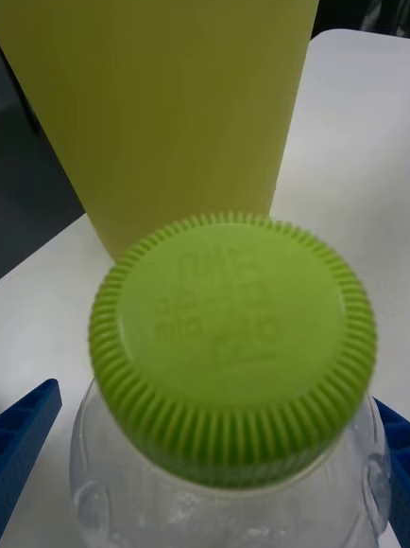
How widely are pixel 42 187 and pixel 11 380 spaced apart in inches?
58.60

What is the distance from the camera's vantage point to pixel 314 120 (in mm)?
455

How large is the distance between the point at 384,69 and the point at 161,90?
1.625ft

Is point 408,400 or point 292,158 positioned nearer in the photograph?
point 408,400

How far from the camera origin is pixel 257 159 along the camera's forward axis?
24.5cm

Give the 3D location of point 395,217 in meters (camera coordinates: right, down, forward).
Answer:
(0.173, -0.051, 0.340)

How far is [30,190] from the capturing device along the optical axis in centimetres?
155.0

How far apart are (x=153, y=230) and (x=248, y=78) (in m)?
0.12

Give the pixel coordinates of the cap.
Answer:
(231, 343)

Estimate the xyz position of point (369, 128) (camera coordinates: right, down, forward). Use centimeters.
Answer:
(19.3, -17.0, 43.9)

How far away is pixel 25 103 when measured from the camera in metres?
1.83

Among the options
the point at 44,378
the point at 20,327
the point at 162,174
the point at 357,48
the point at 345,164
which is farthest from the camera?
the point at 357,48

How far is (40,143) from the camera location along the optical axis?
1.78 meters

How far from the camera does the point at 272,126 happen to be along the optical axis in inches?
9.24

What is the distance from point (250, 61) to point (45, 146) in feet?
6.00

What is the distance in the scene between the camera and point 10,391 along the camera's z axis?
0.810ft

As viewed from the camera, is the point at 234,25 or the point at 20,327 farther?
the point at 20,327

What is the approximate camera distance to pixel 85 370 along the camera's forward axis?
0.838ft
